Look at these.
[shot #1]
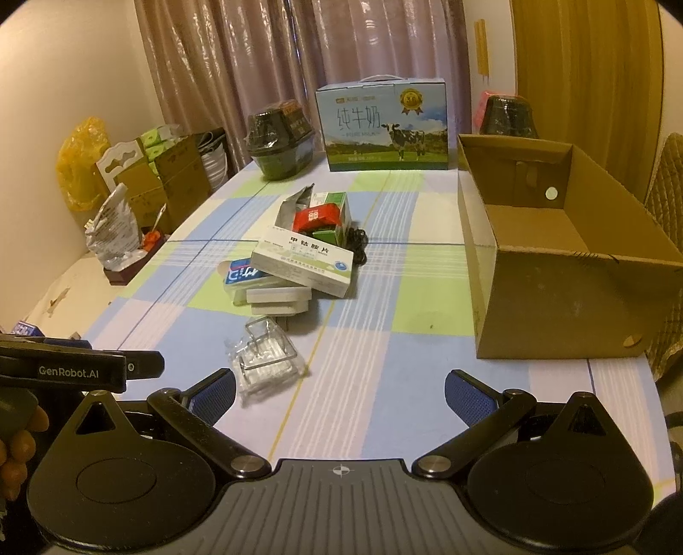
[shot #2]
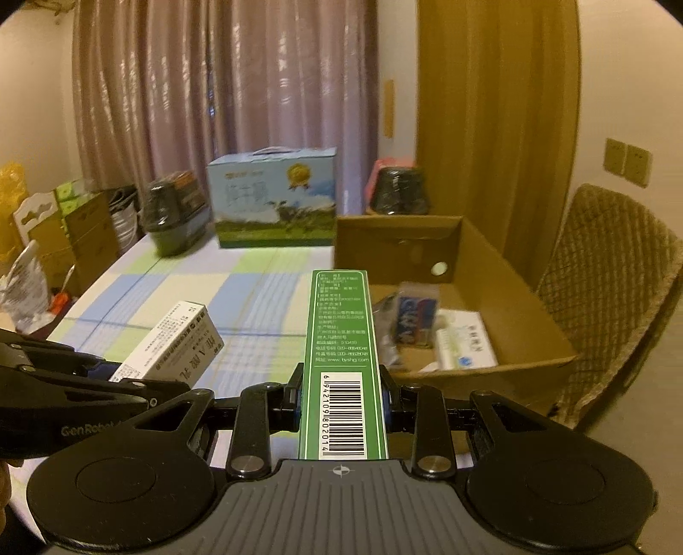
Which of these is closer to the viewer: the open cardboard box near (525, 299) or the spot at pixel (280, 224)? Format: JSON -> {"value": "open cardboard box near (525, 299)"}
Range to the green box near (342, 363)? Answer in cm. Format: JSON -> {"value_cm": 10.8}
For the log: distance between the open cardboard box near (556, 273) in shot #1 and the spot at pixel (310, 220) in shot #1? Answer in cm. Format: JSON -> {"value_cm": 29.6}
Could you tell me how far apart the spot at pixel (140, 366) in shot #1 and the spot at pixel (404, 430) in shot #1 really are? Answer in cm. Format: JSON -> {"value_cm": 20.7}
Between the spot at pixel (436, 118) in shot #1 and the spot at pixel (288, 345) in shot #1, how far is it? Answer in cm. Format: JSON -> {"value_cm": 52.9}
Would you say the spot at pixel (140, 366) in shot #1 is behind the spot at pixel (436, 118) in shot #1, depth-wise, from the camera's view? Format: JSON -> {"value": false}
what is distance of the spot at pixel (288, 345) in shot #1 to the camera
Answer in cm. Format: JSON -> {"value_cm": 32.3}
